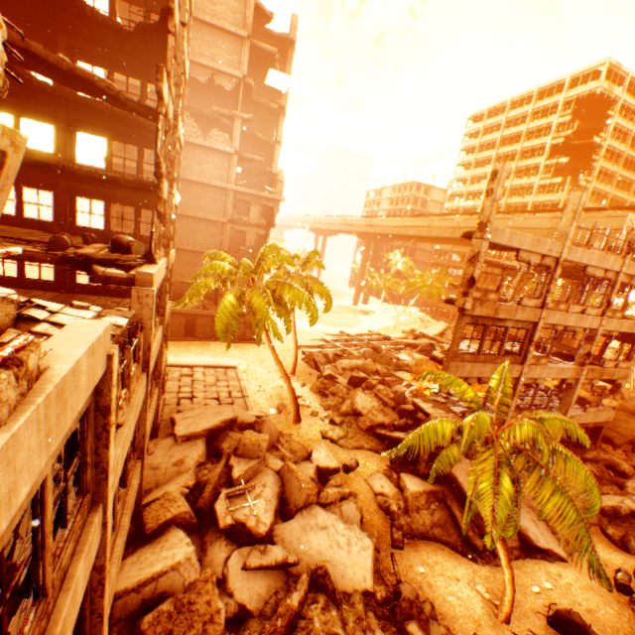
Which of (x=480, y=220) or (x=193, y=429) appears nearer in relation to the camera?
(x=480, y=220)

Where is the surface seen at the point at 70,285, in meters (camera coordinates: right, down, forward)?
(-13.03, -1.70, 16.78)

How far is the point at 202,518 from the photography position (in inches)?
438

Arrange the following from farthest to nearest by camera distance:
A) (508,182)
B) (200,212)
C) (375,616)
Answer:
(508,182) → (200,212) → (375,616)

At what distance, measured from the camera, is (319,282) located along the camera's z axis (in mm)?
27422

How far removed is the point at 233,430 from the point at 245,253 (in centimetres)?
2094

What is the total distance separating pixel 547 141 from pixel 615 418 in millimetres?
46129

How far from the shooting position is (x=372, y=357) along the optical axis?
31.7m

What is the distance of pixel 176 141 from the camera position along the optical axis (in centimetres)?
1252

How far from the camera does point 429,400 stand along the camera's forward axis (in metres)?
17.6

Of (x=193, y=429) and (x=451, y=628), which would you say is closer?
(x=451, y=628)

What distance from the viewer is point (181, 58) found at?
468 inches

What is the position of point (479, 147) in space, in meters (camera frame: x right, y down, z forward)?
(33.27, -34.90, 65.12)

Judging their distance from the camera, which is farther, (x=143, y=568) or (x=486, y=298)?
(x=486, y=298)

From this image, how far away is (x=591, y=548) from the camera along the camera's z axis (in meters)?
8.14

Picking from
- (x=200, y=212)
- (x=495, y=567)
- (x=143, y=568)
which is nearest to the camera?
(x=143, y=568)

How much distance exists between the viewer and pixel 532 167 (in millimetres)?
52125

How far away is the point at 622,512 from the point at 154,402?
23.5m

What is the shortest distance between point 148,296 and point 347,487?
12691 millimetres

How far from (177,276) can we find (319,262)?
47.5ft

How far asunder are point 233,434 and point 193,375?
10575 mm

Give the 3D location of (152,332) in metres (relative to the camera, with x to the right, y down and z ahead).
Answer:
(-4.89, 0.46, 9.41)

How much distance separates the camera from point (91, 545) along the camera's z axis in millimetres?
4629
